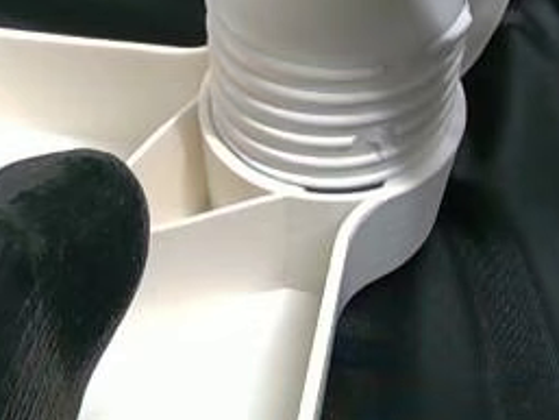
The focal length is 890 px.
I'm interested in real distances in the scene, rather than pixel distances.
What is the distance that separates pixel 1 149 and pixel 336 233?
0.093 m

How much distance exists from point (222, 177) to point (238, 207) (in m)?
0.011

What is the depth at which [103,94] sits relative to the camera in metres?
0.215

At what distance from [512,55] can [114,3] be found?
0.119 meters

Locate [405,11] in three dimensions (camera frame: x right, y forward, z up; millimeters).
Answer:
(22, 154, 35)

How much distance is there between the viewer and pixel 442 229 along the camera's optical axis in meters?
0.227

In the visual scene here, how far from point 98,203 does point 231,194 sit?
100mm

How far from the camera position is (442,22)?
0.160 meters

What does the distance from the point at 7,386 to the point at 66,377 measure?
13 millimetres

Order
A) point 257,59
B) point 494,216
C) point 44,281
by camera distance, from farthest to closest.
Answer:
point 494,216, point 257,59, point 44,281

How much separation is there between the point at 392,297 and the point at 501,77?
0.079 meters

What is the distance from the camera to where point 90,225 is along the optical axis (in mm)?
87

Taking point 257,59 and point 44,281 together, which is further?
point 257,59

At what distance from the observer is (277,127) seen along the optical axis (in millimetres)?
171

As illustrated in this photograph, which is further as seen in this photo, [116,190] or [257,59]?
[257,59]

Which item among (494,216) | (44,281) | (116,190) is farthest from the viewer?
(494,216)

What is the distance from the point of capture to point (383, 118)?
0.168m

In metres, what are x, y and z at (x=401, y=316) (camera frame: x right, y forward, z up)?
(0.030, 0.216, -0.026)

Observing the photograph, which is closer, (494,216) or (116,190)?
(116,190)

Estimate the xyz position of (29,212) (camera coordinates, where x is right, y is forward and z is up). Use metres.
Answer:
(-0.022, 0.079, 0.000)

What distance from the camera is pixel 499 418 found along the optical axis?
201 mm

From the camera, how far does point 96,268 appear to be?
8.7 cm

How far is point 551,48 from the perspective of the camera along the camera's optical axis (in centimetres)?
25.9
